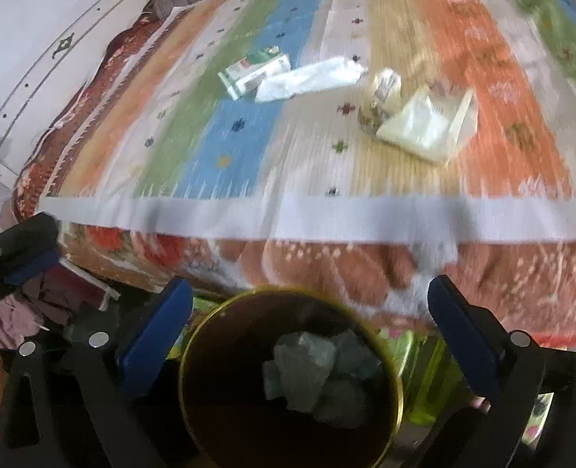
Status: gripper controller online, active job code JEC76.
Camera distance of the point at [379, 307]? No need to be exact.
27 centimeters
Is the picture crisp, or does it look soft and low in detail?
The picture looks rather soft and low in detail.
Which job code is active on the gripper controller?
The active job code is JEC76.
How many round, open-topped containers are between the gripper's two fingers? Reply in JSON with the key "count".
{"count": 1}
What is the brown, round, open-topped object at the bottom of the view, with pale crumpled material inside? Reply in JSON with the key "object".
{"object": "bin"}
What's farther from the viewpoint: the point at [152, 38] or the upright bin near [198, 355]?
The point at [152, 38]
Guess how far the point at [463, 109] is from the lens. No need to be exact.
20 centimeters
